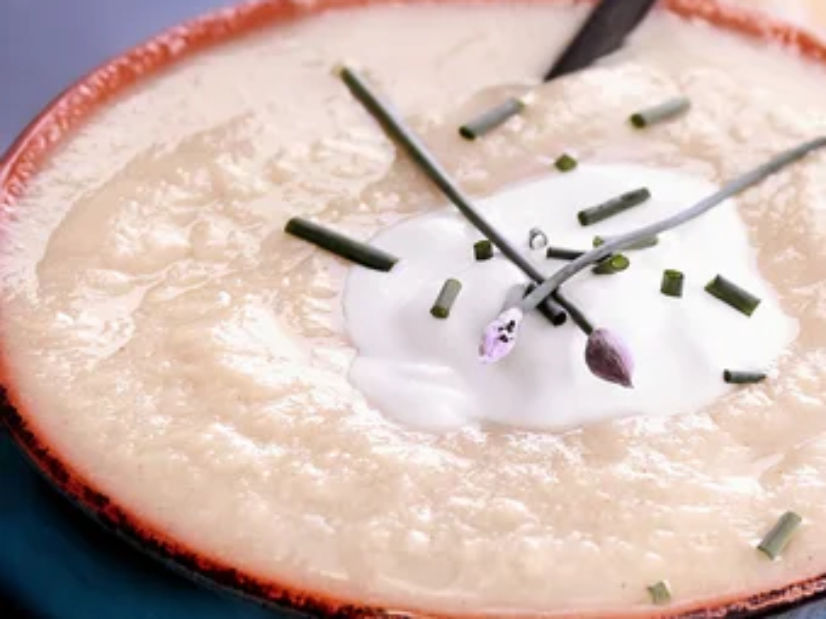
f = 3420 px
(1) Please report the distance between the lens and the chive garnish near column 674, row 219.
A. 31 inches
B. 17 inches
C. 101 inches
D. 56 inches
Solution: B
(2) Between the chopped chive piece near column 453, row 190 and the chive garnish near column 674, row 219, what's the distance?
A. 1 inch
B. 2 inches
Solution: A
